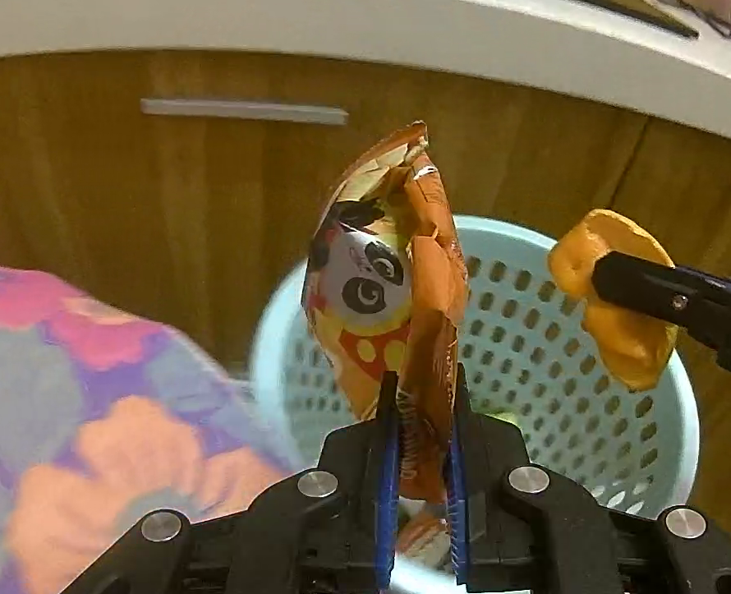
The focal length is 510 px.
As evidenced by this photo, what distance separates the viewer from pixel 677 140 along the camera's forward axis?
0.336 metres

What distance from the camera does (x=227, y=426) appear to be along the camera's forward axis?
184 millimetres

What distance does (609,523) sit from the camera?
0.064 meters

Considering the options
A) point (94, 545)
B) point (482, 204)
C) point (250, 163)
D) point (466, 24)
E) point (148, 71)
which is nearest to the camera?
point (94, 545)

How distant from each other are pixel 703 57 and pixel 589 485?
0.349 m

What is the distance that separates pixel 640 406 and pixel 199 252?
1.222ft

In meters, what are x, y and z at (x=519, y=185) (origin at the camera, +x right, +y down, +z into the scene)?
(0.119, -0.087, 0.374)

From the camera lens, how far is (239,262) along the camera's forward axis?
1.418ft

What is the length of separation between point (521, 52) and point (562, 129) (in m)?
0.081

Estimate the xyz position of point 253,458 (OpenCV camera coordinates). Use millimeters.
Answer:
(-42, 60, 177)

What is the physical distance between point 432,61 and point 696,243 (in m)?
0.328

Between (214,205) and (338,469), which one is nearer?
(338,469)

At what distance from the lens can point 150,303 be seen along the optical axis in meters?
0.470

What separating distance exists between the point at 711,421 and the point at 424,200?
83.1 centimetres

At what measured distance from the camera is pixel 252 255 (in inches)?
16.76

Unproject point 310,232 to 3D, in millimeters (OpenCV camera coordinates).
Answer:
(-45, -52, 408)

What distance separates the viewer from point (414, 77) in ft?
1.013

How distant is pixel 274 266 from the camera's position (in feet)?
1.431

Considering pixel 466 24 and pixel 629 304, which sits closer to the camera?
pixel 629 304

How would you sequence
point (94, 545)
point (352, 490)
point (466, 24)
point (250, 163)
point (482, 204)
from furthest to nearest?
point (482, 204) → point (250, 163) → point (466, 24) → point (94, 545) → point (352, 490)

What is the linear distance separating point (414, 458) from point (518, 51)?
0.863 feet

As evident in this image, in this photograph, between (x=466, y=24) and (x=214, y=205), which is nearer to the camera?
(x=466, y=24)

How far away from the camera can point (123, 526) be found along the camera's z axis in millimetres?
143
